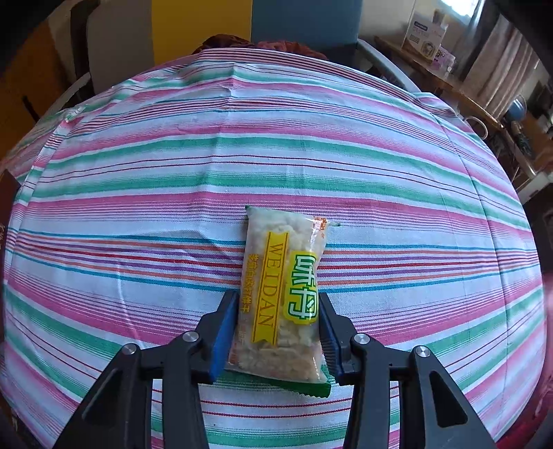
Prompt: Which of the two, the point at column 326, row 211 or the point at column 341, row 131, is further from the camera?
[A] the point at column 326, row 211
[B] the point at column 341, row 131
Response: B

Prompt: Which one is closer to the lens, the point at column 321, row 308 or the striped tablecloth located at column 138, row 172, in this image?
[A] the point at column 321, row 308
[B] the striped tablecloth located at column 138, row 172
Response: A

Prompt: is the point at column 206, row 100 behind the point at column 166, row 167 depth-wise
[A] Yes
[B] No
Response: A

Prompt: Estimate the real-world distance between the striped tablecloth located at column 138, row 172 and the point at column 166, row 167.
[A] 0.03m
[B] 0.02m
[C] 0.05m
[D] 0.08m
Response: A

